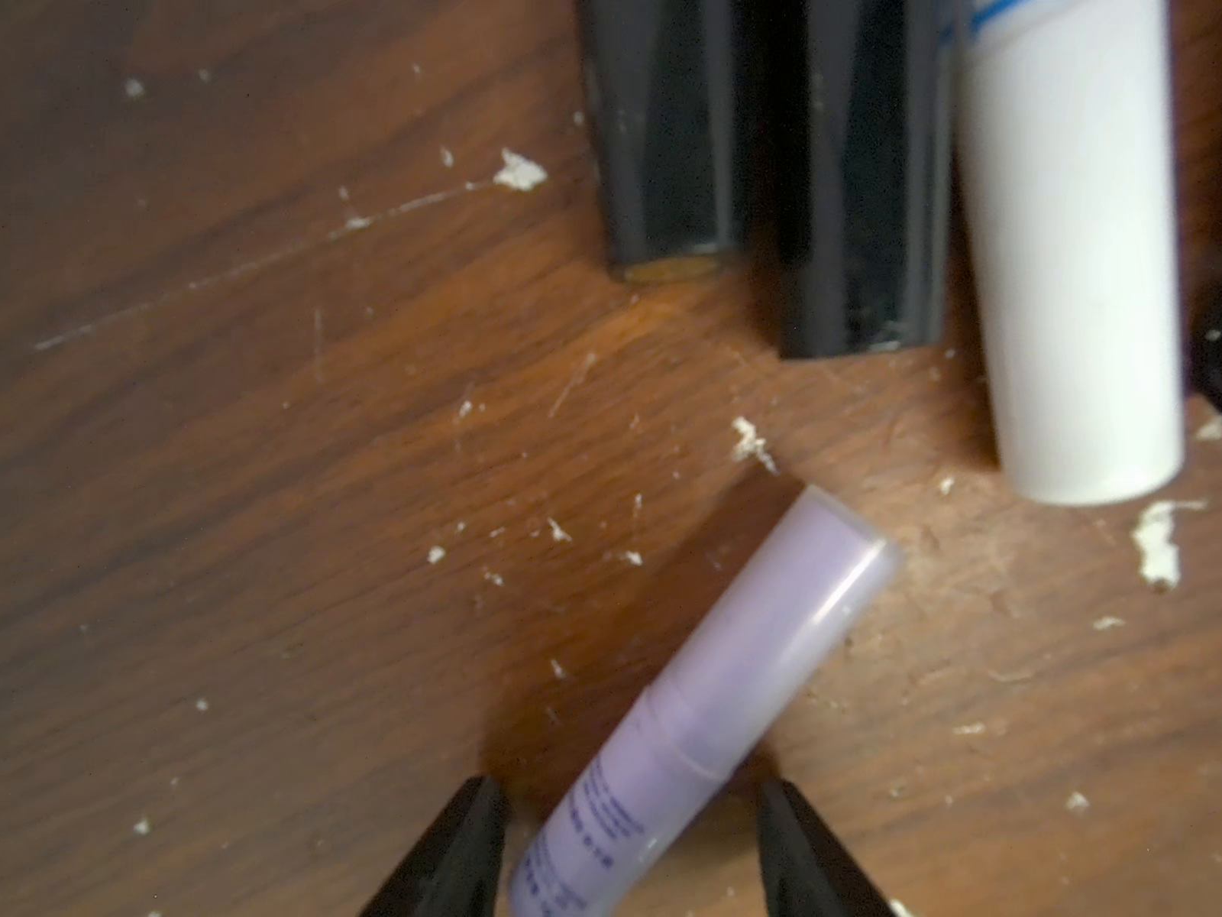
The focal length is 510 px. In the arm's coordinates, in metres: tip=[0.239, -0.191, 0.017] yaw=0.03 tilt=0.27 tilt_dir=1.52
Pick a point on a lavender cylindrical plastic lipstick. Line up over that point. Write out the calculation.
Lavender cylindrical plastic lipstick: pixel (762, 636)
Going straight down, the gripper lands at: (623, 791)
Gap right in the image ≈ 0.019 m
Gap up in the image ≈ 0.036 m
Image right, in the arm's axes = (cos(yaw), sin(yaw)) = (cos(0.03), sin(0.03)) = (1.000, 0.030)
Image up, in the arm's axes = (-sin(yaw), cos(yaw)) = (-0.030, 1.000)
Move = gap right · image right + gap up · image up = 0.019 · (1.000, 0.030) + 0.036 · (-0.030, 1.000) = (0.018, 0.037) m
Goal = tip + move = (0.239, -0.191) + (0.018, 0.037) = (0.257, -0.154) m
Distance to move = √(0.018² + 0.037²) = 0.041 m
Lined up to begin with (within 0.02 m)? 0.041 ≥ 0.02, so no
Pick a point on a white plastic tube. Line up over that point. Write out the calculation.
White plastic tube: pixel (1071, 264)
Going straight down, the gripper lands at: (623, 791)
Gap right in the image ≈ 0.055 m
Gap up in the image ≈ 0.081 m
Image right, in the arm's axes = (cos(yaw), sin(yaw)) = (cos(0.03), sin(0.03)) = (1.000, 0.030)
Image up, in the arm's axes = (-sin(yaw), cos(yaw)) = (-0.030, 1.000)
Move = gap right · image right + gap up · image up = 0.055 · (1.000, 0.030) + 0.081 · (-0.030, 1.000) = (0.053, 0.083) m
Goal = tip + move = (0.239, -0.191) + (0.053, 0.083) = (0.292, -0.108) m
Distance to move = √(0.053² + 0.083²) = 0.098 m
Lined up to begin with (within 0.02 m)? 0.098 ≥ 0.02, so no
